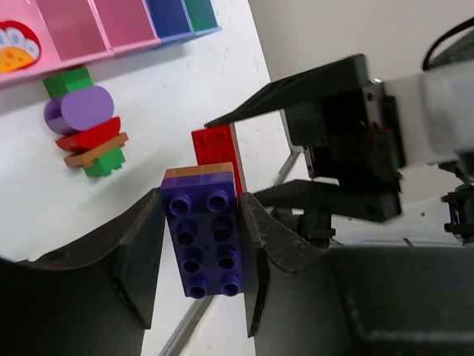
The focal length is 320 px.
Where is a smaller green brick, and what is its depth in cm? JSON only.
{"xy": [74, 80], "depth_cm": 31.3}
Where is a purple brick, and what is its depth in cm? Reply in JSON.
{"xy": [200, 203], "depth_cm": 13.8}
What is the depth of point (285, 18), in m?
0.814
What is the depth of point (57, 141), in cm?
32.1
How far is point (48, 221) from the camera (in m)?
0.310
